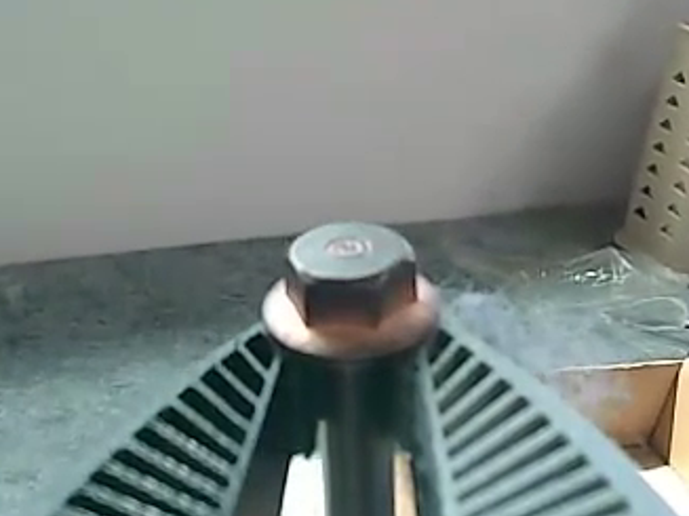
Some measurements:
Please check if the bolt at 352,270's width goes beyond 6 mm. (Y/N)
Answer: Y
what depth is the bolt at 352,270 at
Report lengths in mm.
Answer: roughly 115 mm
